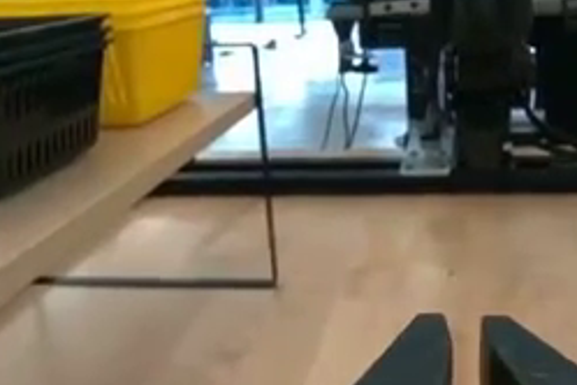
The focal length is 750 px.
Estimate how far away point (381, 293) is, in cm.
54.9
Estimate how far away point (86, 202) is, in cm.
31.3
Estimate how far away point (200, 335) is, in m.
0.503
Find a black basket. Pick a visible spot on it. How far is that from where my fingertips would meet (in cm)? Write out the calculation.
Where the fingertips would meet: pixel (458, 359), depth ≈ 11.0 cm
Black basket: pixel (40, 54), depth ≈ 31.6 cm
Forward = object depth - fingertip depth = 31.6 - 11.0 = 20.6 cm
Right of the fingertips ≈ -15.8 cm
Down from the fingertips ≈ -9.2 cm
Distance = √(forward² + right² + down²) = √(20.6² + (-15.8)² + (-9.2)²) = 27.5 cm
